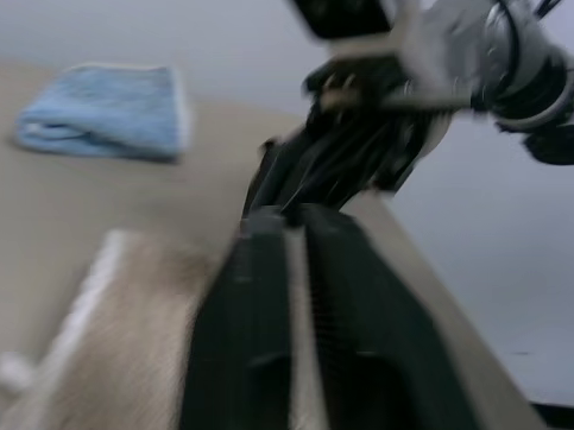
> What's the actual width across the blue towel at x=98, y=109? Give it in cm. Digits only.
13.7
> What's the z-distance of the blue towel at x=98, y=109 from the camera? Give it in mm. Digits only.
416
